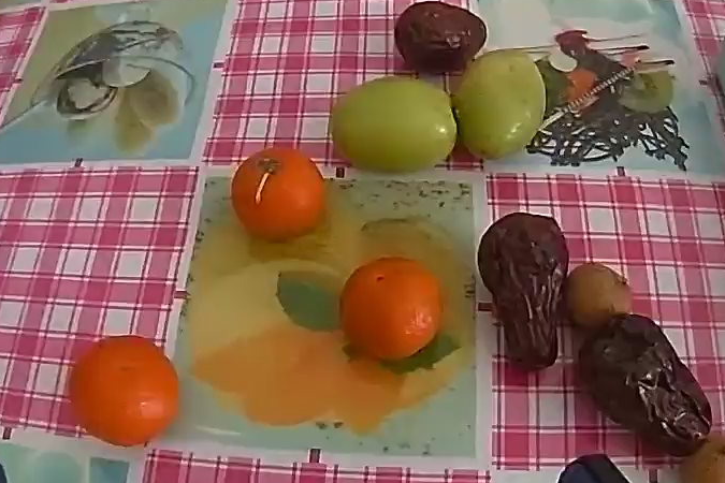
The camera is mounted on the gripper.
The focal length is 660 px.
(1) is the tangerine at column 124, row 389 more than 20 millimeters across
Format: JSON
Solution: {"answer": true}
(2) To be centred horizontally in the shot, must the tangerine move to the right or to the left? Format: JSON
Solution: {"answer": "right"}
